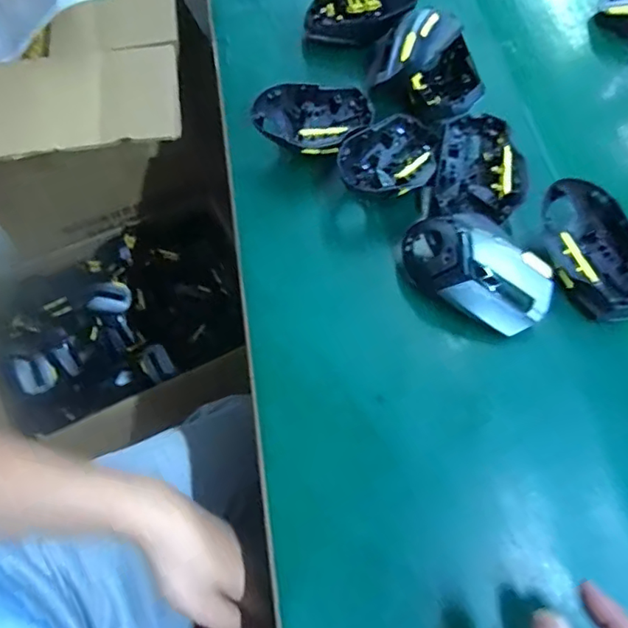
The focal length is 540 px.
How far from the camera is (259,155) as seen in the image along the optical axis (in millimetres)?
511

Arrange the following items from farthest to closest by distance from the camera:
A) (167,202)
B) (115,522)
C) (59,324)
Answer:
1. (167,202)
2. (59,324)
3. (115,522)

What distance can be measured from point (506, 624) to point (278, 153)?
42.1cm

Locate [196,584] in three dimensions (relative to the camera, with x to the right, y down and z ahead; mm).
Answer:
(-83, 191, 381)

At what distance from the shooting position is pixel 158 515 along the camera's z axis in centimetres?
38.1

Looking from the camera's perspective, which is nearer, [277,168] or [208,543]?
[208,543]

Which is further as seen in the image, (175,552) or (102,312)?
(102,312)

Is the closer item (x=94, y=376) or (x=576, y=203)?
(x=576, y=203)

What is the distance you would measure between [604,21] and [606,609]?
0.60m

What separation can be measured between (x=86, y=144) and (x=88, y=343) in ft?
1.38

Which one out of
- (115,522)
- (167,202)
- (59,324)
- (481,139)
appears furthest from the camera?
(167,202)

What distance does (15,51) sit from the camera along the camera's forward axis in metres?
0.74

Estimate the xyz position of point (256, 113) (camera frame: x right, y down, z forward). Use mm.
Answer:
(-50, -177, 476)

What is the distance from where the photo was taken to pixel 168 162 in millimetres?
1083

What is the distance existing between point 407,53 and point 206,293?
67.3cm

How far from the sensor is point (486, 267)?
15.93 inches

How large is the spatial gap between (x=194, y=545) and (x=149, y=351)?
70.3cm

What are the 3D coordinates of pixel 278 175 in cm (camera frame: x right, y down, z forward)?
(-3.3, -13.1, 50.7)

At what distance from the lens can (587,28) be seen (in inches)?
23.71

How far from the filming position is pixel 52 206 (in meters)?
1.00

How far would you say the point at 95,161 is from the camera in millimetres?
920

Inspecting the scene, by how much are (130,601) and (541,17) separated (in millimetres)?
730

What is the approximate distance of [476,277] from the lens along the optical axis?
15.95 inches
